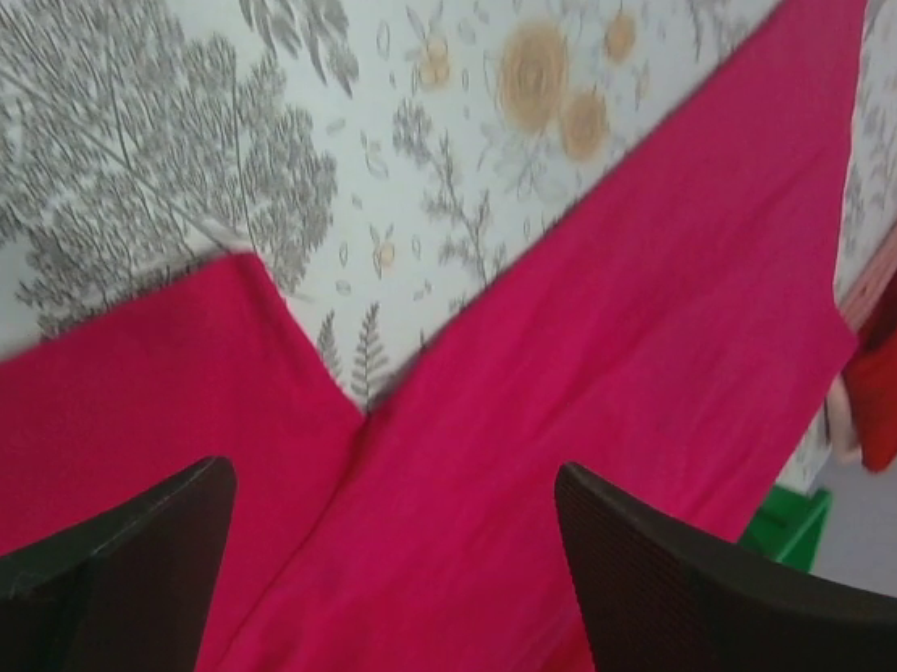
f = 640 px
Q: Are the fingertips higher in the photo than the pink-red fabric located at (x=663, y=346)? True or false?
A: false
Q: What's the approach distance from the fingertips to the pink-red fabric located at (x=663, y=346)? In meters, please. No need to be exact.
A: 0.19m
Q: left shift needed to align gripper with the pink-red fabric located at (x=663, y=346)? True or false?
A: false
